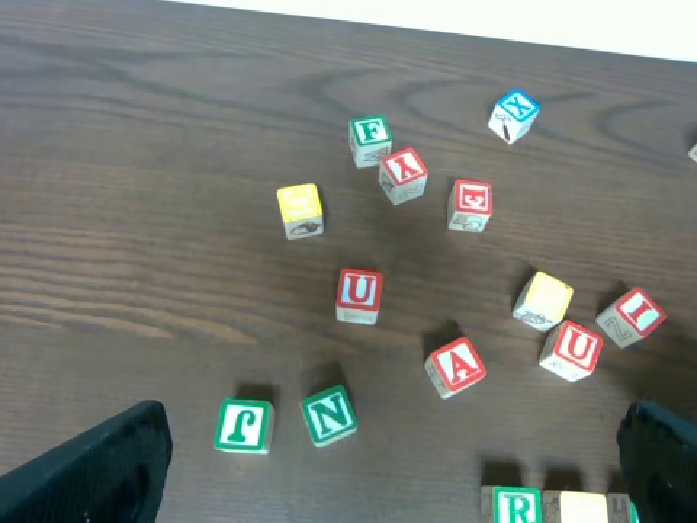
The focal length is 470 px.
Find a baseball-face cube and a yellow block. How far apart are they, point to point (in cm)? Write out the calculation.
Baseball-face cube: pixel (402, 175), depth ≈ 38.0 cm
Yellow block: pixel (298, 198), depth ≈ 36.1 cm
Offset in the image plane ≈ 8.3 cm
Depth offset = 38.0 - 36.1 = 1.9 cm
Straight-line distance = √(offset in the image plane² + depth offset²) = √(8.3² + 1.9²) = 8.5 cm
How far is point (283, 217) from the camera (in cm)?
35.7
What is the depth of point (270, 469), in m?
0.309
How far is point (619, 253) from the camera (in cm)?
40.5
